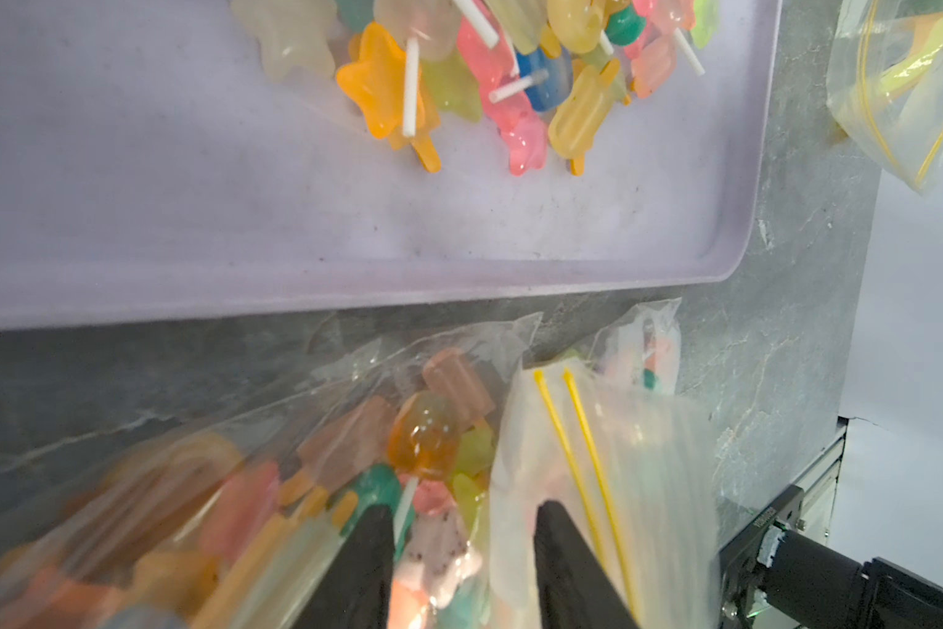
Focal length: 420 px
Estimate the left/right move needed to align the gripper with the lilac tray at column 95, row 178. (in mm) Roughly is fine. Answer: 65 to the left
Give the sideways, vertical and forward/back distances from the fingertips to the ziploc bag at column 921, row 21. (in mm) Roughly is fine. Answer: 318 to the right, then 115 up, then 267 forward
I'm the arm. In my wrist camera, how far is the lilac tray above or below where I'm pointing (mm)? Roughly is fine. Answer: 71 up
How far must I push the gripper forward so the fingertips line up with the lilac tray (mm)? Roughly is fine. Just the number. Answer: 13
